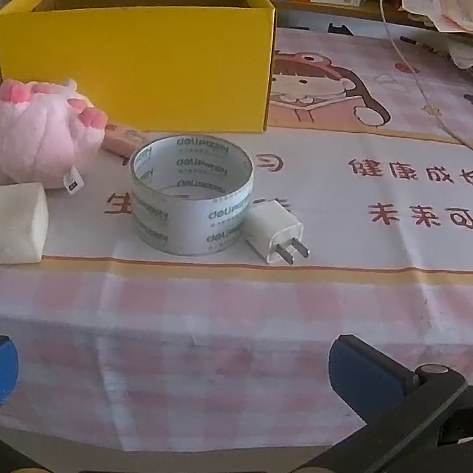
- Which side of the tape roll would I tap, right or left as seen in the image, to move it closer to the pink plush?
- right
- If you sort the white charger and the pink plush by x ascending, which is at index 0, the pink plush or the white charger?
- the pink plush
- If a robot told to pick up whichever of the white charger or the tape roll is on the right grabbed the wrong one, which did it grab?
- the tape roll
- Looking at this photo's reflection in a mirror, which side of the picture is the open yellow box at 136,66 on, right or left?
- right
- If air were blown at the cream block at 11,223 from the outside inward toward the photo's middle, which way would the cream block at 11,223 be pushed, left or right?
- right
